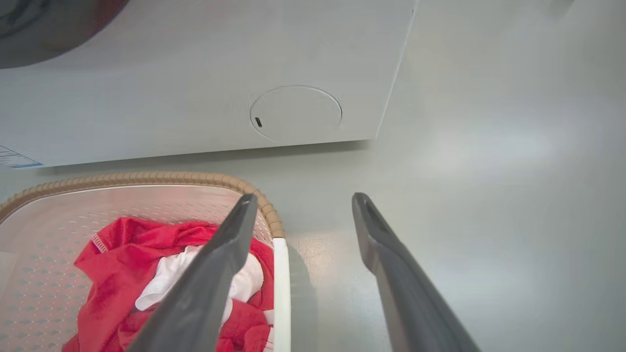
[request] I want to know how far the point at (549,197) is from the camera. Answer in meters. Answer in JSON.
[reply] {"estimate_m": 0.316}
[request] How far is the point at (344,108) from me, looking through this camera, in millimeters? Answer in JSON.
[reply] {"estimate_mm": 230}
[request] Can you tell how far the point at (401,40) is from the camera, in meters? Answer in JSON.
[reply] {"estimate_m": 0.171}
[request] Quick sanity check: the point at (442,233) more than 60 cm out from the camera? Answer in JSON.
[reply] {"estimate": false}
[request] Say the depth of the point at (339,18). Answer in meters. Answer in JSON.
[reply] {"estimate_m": 0.154}
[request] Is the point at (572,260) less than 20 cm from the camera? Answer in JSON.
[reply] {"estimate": false}
